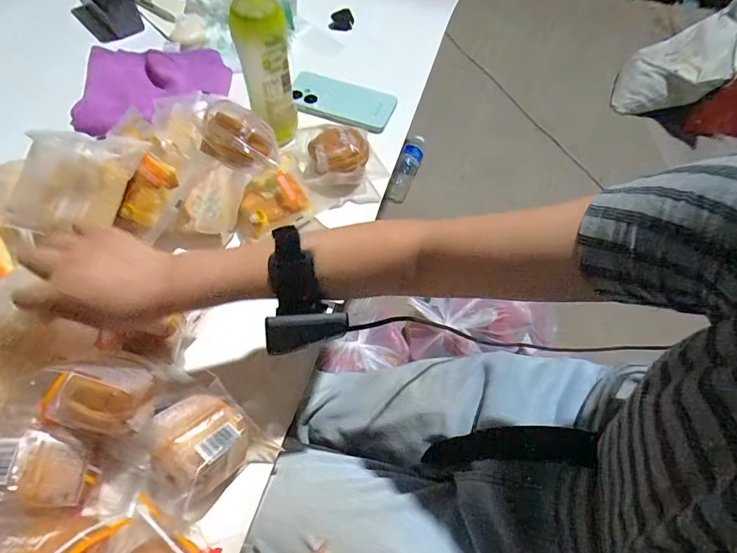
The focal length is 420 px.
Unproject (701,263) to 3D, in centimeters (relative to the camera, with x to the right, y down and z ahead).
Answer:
(16.8, -0.7, 21.4)

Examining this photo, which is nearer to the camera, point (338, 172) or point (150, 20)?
point (338, 172)

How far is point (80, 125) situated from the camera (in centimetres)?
59.5

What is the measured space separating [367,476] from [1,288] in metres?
0.371

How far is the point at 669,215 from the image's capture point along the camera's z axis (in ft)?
0.729

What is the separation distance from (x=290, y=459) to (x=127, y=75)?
57.5 cm

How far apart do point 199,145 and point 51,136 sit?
0.142m

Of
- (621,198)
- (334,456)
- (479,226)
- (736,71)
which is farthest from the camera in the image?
(736,71)

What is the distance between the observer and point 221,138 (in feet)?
1.648

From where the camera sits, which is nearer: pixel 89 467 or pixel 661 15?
pixel 89 467

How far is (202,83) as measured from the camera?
63.4 cm

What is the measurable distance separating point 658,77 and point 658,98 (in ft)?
0.212

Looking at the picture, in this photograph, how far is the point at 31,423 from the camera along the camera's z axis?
13.90 inches

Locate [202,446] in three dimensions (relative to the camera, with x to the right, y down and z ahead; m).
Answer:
(-0.139, 0.142, 0.355)

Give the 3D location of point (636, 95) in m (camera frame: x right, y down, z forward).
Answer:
(0.876, -0.592, 1.387)

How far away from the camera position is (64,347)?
42.4cm

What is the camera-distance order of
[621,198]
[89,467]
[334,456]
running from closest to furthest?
[621,198] < [89,467] < [334,456]

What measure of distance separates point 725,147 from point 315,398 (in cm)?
163.2

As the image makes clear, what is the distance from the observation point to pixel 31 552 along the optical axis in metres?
0.307

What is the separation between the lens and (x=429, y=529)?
1.271 ft

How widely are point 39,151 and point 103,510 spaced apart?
34.6cm

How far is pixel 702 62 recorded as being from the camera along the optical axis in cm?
131.9

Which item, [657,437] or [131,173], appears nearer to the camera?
[657,437]
